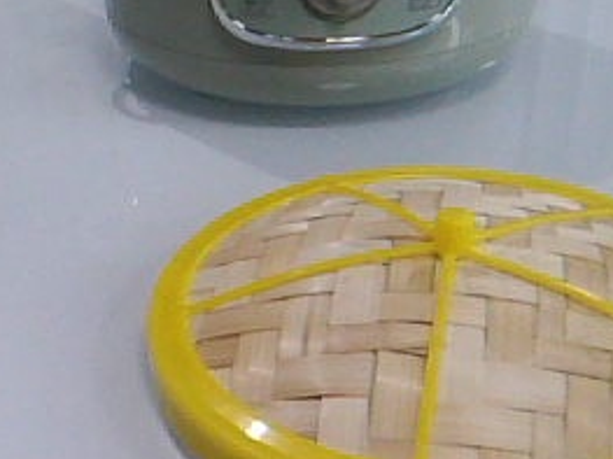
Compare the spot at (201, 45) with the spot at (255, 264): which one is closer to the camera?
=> The spot at (255, 264)
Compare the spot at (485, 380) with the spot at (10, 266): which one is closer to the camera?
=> The spot at (485, 380)
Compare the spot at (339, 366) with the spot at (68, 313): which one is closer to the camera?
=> The spot at (339, 366)
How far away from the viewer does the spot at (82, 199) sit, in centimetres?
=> 53.3 cm
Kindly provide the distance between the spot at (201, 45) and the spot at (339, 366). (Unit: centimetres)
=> 25.8 cm
